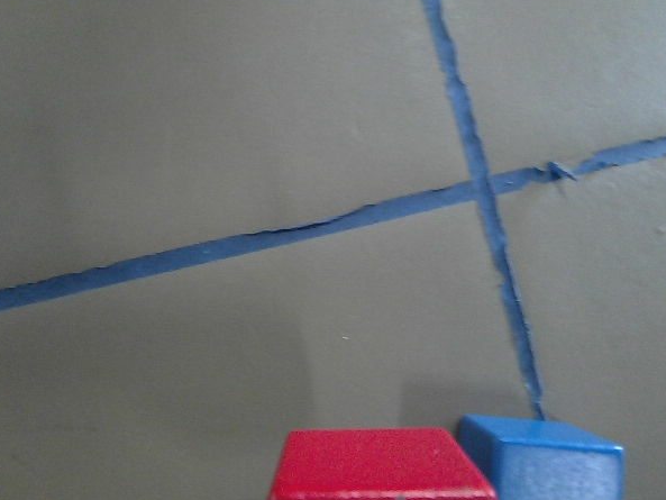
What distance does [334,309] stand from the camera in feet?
0.799

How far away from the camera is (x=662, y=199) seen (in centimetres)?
25.7

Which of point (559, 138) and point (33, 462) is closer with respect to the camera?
point (33, 462)

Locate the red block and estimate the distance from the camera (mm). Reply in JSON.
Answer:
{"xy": [381, 474], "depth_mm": 129}

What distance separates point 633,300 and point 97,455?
10.17 inches

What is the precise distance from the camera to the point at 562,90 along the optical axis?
0.864 ft

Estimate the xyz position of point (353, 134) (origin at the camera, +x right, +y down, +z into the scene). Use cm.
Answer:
(1.0, -5.7, 25.6)

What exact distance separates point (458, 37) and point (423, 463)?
8.36 inches

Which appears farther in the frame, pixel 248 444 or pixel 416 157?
pixel 416 157

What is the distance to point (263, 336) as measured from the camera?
0.790 ft

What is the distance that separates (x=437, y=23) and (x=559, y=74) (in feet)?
0.220

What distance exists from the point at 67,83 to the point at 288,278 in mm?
143

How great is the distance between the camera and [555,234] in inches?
9.94

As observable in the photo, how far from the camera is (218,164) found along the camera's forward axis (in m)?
0.251

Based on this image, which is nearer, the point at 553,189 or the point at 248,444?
the point at 248,444

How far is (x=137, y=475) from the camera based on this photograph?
230 millimetres

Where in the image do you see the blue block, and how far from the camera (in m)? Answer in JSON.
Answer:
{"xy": [546, 470], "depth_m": 0.186}

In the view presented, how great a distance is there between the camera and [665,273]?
0.827ft

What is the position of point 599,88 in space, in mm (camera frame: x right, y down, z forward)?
(135, -82, 264)
